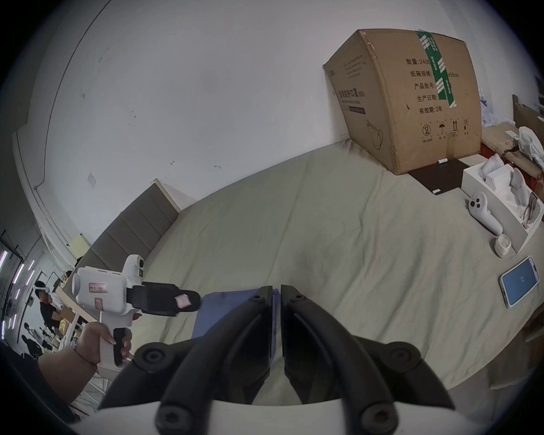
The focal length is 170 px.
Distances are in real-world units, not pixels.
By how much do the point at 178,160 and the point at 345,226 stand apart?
1.283 m

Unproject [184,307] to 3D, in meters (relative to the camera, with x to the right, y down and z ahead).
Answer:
(-0.146, 0.149, 0.233)

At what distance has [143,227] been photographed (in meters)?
1.026

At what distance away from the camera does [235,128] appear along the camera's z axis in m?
1.001

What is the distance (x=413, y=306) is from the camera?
20.1cm

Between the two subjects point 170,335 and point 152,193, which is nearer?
point 170,335

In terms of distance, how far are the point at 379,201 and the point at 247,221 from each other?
48.9 centimetres

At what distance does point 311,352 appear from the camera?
6.2 cm

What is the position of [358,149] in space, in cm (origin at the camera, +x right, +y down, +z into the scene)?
(44.6, -35.5, 76.1)

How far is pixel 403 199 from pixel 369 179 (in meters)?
0.164

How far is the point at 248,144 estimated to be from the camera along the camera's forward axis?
3.484 feet

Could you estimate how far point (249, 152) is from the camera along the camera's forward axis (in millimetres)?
1100

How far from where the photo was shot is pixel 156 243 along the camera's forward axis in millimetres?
1074

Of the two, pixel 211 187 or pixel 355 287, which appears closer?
pixel 355 287

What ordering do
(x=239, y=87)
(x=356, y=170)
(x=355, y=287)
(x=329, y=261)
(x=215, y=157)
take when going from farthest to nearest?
(x=215, y=157)
(x=239, y=87)
(x=356, y=170)
(x=329, y=261)
(x=355, y=287)

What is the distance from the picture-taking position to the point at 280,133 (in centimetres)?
100.3

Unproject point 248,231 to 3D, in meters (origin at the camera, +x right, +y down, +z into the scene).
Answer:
(-0.085, 0.052, 0.619)

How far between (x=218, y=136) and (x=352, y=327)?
1210mm

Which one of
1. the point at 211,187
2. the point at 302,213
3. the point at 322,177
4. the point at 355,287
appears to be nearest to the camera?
the point at 355,287

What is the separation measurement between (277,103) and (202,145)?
597 mm

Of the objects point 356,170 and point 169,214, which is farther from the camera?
point 169,214

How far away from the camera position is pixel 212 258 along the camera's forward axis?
0.590 metres

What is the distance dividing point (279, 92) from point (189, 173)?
895 millimetres
